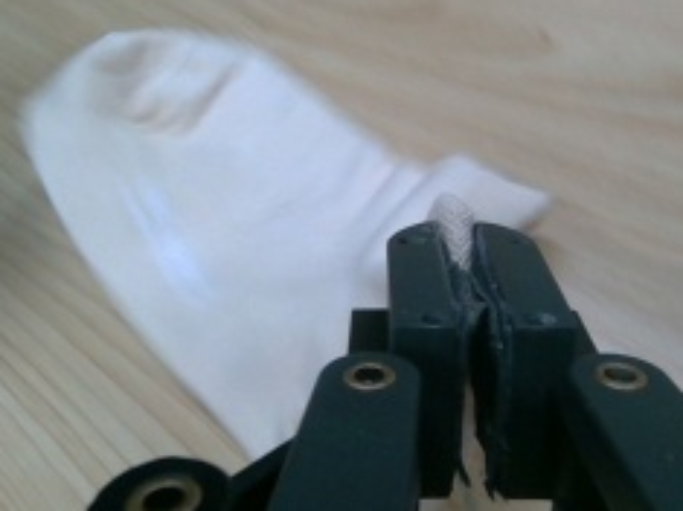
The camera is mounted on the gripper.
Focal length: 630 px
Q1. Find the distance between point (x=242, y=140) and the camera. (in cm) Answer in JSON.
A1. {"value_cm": 19.4}

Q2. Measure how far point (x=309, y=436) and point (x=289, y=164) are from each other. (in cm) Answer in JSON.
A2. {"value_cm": 13.0}

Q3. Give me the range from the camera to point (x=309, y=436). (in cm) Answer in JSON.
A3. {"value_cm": 6.3}

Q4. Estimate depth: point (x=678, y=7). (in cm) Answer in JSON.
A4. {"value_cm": 17.0}

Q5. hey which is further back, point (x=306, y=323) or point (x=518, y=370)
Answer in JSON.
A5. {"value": "point (x=306, y=323)"}

